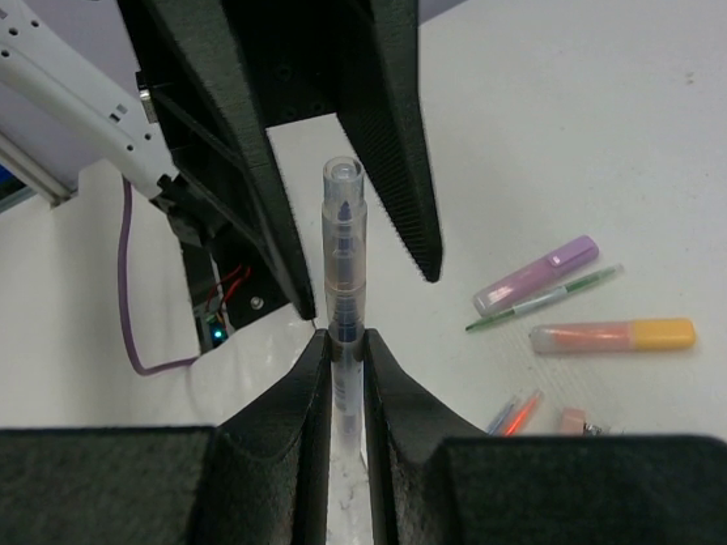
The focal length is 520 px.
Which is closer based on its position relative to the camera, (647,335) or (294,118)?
(294,118)

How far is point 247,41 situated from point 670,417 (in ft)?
1.29

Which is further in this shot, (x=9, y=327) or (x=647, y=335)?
(x=9, y=327)

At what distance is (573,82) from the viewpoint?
575mm

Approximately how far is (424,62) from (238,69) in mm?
616

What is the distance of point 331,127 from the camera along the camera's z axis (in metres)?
0.66

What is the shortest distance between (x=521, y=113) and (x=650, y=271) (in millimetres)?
233

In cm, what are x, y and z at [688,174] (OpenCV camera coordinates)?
(30.1, -9.1, 47.8)

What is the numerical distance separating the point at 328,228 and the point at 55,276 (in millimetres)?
682

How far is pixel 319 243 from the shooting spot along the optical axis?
0.57 m

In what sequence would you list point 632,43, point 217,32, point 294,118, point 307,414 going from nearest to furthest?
point 307,414 → point 217,32 → point 294,118 → point 632,43

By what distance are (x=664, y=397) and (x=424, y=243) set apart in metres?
0.36

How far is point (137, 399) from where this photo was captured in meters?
0.53

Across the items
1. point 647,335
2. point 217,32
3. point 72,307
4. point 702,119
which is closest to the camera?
point 217,32

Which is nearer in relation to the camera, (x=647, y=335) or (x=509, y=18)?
(x=647, y=335)

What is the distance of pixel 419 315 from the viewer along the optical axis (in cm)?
48.7

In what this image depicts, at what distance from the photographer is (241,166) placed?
11.5 centimetres

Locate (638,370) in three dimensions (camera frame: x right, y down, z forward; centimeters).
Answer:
(21.6, 7.7, 40.6)

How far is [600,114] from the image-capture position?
54.2cm

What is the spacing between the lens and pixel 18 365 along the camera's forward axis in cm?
60.8

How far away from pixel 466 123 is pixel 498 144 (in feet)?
0.17

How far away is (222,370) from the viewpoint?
0.52 metres

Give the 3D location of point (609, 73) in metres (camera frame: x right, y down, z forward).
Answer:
(0.272, -0.219, 0.566)
